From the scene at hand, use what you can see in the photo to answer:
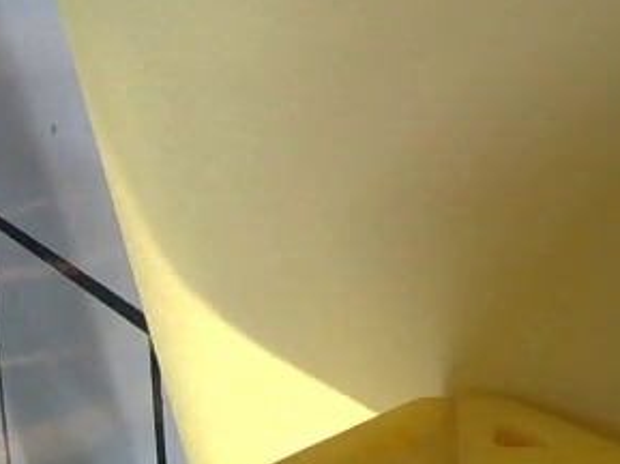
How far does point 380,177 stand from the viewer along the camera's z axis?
3.51 inches

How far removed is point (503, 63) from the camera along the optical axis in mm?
73

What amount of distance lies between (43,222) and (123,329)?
41mm

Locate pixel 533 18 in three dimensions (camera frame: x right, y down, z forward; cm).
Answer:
(1.9, -1.8, 6.9)

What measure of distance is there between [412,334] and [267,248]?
24mm

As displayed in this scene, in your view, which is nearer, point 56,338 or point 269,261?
point 269,261

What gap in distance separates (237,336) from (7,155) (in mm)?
120

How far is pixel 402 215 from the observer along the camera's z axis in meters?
0.089

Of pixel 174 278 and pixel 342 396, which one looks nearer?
pixel 342 396

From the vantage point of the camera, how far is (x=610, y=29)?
6.5 centimetres

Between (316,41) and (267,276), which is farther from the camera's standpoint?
(267,276)

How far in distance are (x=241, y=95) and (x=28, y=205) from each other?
4.80 inches

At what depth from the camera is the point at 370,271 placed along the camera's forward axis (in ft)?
0.312

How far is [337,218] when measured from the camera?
96mm

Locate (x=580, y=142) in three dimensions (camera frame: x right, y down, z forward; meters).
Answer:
(0.023, -0.008, 0.070)

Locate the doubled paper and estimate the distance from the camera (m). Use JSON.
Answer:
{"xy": [565, 164], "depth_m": 0.072}

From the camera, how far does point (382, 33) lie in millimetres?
83

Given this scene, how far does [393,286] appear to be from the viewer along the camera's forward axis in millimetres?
93
